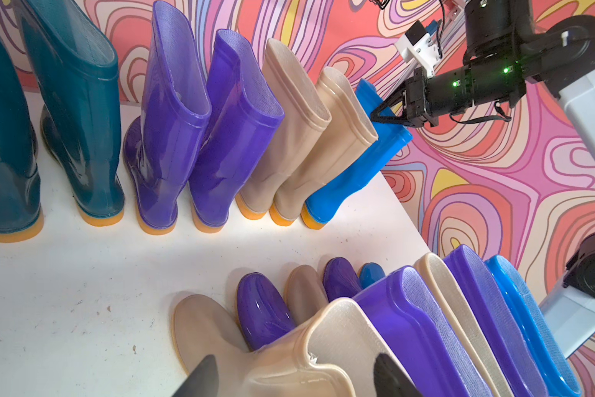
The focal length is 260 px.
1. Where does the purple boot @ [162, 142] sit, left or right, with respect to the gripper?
left
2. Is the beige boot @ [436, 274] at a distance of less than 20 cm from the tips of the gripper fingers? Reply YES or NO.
NO
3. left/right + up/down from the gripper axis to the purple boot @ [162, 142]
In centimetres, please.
left: 14.5 cm, up: 3.5 cm
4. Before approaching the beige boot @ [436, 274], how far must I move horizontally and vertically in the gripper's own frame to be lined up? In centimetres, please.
right: 15.9 cm, down: 9.1 cm
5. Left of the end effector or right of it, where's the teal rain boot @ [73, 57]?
left
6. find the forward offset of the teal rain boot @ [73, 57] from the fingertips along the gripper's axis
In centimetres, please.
17.9 cm
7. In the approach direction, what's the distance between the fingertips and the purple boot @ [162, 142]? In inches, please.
8.9 in
